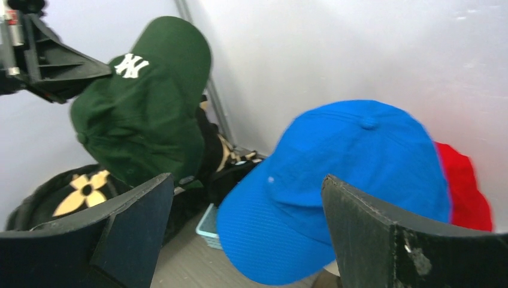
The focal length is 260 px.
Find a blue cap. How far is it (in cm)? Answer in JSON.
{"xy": [357, 140], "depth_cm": 24.2}
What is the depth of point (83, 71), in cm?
32.3
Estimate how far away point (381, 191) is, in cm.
22.4
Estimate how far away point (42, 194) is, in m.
0.639
